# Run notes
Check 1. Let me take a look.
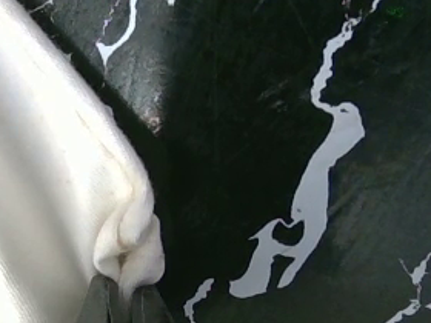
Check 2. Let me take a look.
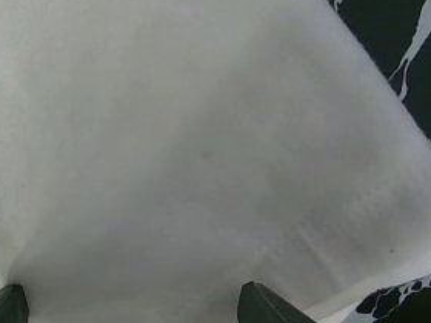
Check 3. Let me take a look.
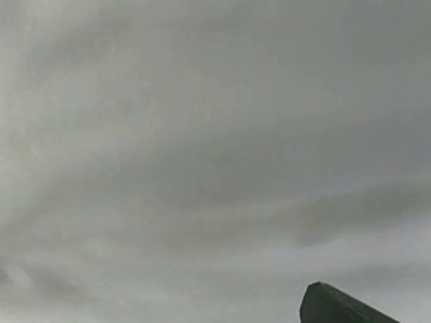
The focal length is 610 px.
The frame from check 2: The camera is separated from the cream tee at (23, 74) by 11.8 cm.
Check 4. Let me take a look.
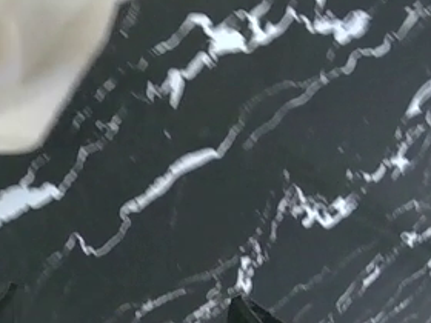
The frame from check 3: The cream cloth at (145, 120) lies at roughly 14.5 cm from the camera.
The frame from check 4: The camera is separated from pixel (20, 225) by 20.2 cm.
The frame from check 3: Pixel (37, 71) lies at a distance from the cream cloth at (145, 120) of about 2.8 cm.
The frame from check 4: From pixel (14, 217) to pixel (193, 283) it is 10.9 cm.
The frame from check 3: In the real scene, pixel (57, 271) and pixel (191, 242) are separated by 3.8 cm, point to point.
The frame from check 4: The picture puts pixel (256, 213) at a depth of 29.1 cm.
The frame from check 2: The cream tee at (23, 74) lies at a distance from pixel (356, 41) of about 7.1 cm.
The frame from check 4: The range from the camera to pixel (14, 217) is 19.9 cm.
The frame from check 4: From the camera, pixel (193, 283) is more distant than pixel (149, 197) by 4.4 cm.
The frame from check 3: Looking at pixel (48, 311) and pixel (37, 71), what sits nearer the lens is pixel (37, 71).
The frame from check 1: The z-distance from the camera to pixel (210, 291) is 14.6 cm.
